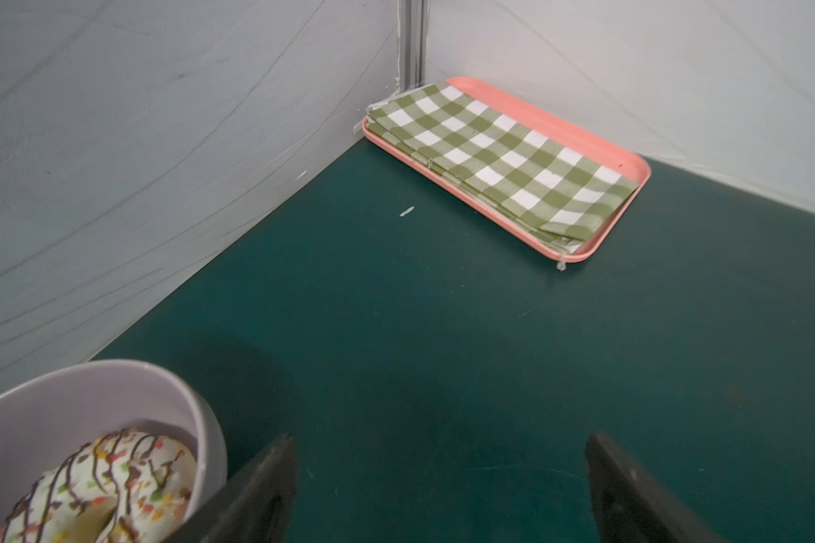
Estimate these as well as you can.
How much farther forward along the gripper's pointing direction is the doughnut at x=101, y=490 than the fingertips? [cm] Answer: 2.4 cm.
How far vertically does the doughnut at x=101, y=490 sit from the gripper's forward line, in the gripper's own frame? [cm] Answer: Down by 5.3 cm.
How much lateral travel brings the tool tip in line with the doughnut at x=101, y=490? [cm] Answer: Left by 14.9 cm.
